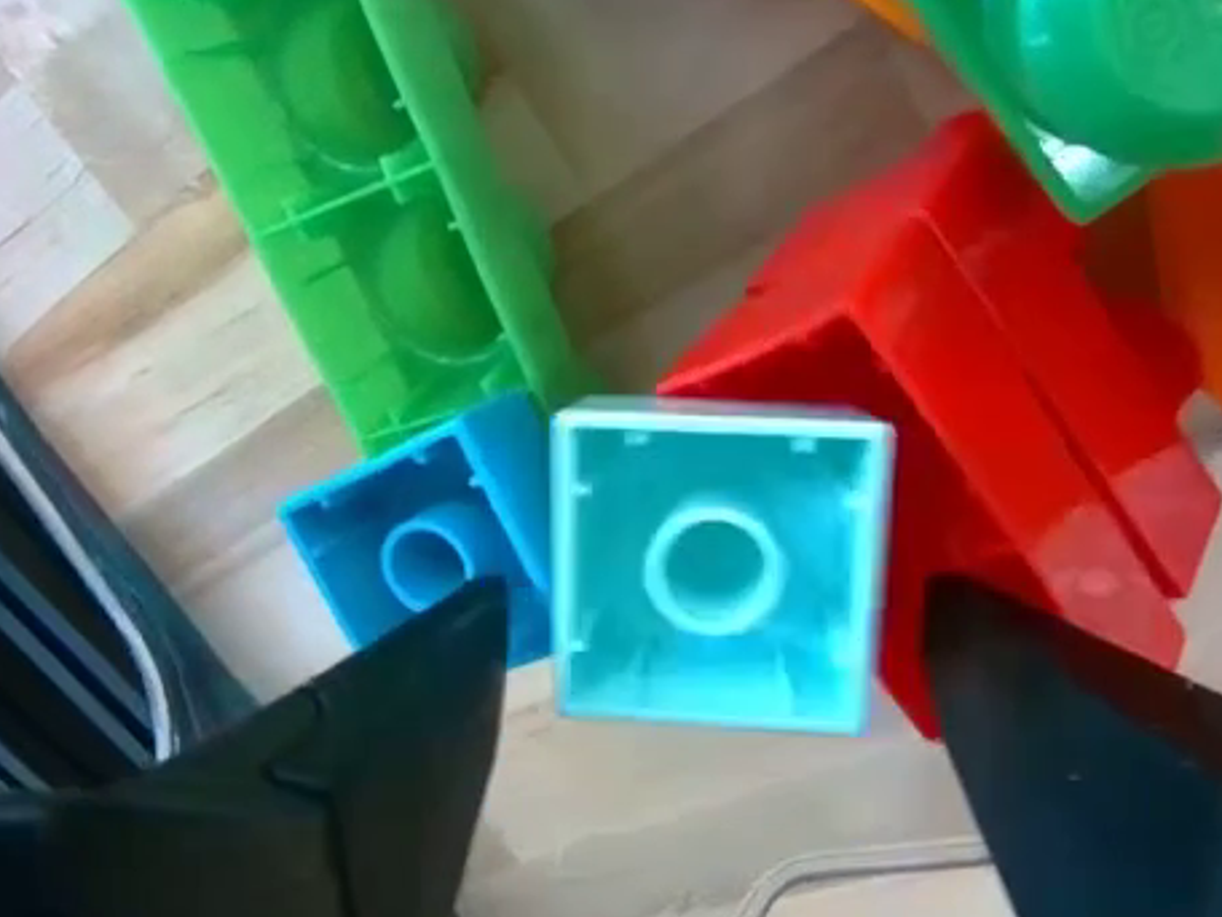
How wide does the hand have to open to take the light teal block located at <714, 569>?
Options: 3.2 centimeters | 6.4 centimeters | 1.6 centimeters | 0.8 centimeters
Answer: 3.2 centimeters
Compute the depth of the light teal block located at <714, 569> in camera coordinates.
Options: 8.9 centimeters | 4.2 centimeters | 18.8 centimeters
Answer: 8.9 centimeters
